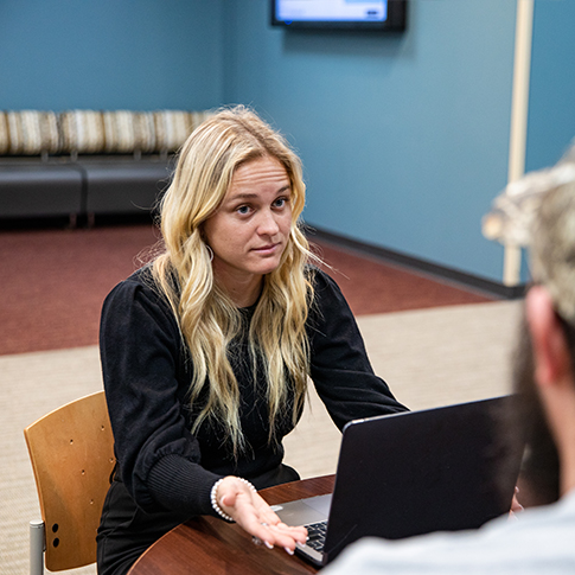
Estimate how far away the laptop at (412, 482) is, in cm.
122.9
